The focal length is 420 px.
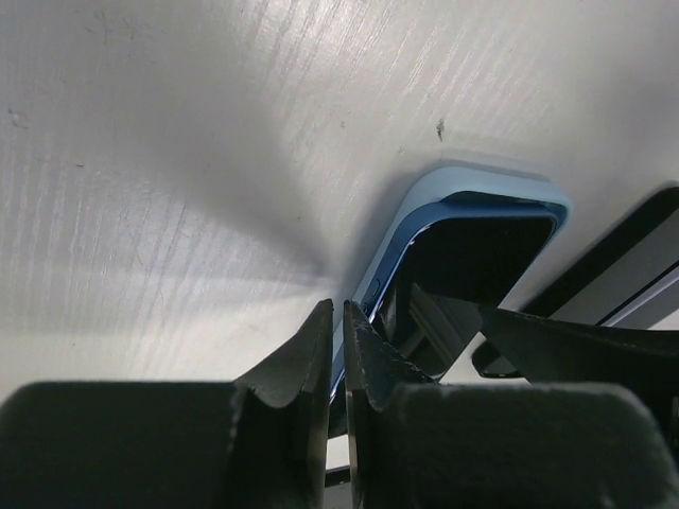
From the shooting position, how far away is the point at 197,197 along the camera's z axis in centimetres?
11.0

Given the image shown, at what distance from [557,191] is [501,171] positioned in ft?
0.091

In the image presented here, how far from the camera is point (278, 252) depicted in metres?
0.136

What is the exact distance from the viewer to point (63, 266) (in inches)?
4.34

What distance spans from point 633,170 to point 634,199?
0.025m

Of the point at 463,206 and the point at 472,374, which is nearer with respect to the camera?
the point at 463,206

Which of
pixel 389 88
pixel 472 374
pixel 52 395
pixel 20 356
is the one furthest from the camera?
pixel 472 374

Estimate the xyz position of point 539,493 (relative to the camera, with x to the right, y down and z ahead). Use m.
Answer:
(0.014, 0.016, 0.029)

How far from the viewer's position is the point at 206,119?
96mm

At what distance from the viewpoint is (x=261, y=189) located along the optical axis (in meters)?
0.115

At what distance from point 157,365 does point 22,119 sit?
0.099m

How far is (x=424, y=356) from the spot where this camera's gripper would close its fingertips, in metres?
0.064

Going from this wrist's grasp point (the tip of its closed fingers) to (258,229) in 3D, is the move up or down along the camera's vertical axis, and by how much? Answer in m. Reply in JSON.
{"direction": "up", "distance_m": 0.027}

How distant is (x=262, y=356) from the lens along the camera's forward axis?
6.94 inches

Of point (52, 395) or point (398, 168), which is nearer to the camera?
point (52, 395)

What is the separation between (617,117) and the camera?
0.149 meters

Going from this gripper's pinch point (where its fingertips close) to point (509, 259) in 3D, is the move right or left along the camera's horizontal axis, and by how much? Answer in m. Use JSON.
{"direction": "right", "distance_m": 0.066}

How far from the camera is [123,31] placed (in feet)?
0.257

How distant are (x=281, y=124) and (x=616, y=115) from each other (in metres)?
0.123

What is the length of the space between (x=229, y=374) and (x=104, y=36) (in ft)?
0.443

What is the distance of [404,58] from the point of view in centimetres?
10.3

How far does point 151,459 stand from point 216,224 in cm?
9.4

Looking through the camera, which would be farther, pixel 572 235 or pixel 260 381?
pixel 572 235

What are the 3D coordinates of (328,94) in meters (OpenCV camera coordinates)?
(-0.003, -0.041, 0.103)

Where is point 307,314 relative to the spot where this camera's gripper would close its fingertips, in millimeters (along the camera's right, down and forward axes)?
(-12, 4, 16)

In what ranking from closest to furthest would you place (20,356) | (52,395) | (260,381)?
1. (52,395)
2. (260,381)
3. (20,356)

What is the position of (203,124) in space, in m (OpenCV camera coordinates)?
(-0.032, -0.032, 0.096)
